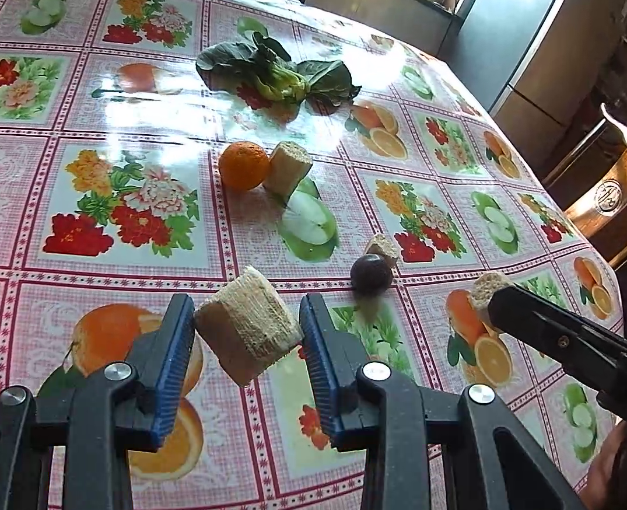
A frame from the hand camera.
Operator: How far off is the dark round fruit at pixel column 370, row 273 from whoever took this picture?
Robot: 0.23 m
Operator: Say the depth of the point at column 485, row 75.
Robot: 1.37 m
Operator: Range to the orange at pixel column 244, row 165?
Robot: 0.23 m
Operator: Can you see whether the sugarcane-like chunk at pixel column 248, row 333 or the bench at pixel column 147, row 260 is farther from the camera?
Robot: the bench
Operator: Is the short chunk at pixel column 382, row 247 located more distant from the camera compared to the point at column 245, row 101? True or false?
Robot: false
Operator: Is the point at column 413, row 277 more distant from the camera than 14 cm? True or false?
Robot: true
